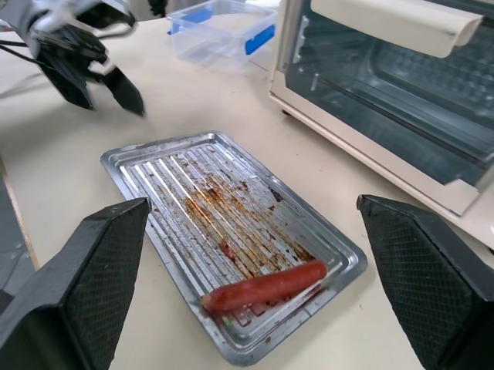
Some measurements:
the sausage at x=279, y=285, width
1.7 centimetres
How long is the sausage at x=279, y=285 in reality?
9.6 centimetres
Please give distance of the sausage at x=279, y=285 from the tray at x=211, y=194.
13.0 centimetres
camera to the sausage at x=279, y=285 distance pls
21.1 centimetres
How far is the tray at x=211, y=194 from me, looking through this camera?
31.1 centimetres
